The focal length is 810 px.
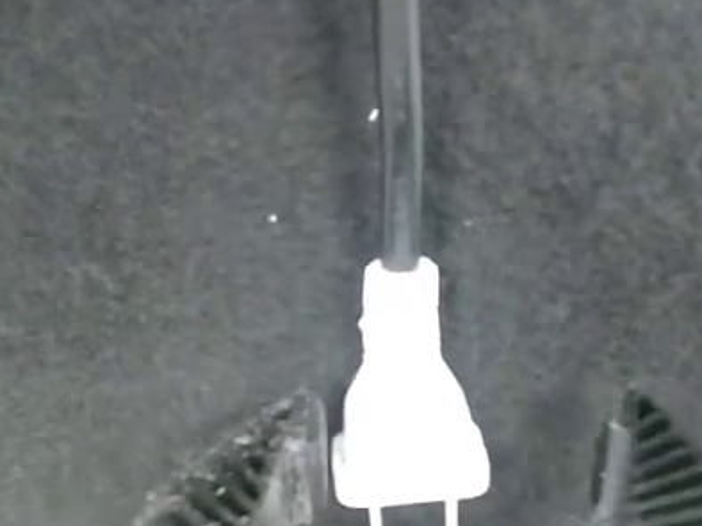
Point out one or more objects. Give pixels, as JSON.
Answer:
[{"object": "round black cable", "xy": [398, 93]}]

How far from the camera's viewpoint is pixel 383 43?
10.3cm

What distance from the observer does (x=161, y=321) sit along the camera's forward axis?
0.123m

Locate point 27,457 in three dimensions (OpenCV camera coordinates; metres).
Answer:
(-0.052, 0.031, 0.131)

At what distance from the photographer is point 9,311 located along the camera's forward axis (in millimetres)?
121

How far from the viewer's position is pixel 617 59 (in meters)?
0.109

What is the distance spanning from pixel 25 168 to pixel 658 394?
4.02 inches

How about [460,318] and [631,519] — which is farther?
[460,318]

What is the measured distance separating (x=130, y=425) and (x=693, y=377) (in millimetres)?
91

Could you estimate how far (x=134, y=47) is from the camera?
4.21 inches

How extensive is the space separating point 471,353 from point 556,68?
0.045 metres

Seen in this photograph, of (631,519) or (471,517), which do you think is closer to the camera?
(631,519)

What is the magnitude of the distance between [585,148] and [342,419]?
5.5 cm

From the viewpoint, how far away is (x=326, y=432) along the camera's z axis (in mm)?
131

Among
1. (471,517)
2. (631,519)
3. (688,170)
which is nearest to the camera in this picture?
(631,519)

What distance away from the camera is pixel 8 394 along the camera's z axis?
127 mm

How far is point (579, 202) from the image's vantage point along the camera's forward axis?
0.117 metres

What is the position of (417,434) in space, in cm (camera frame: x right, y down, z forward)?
(1.0, 2.6, 12.1)
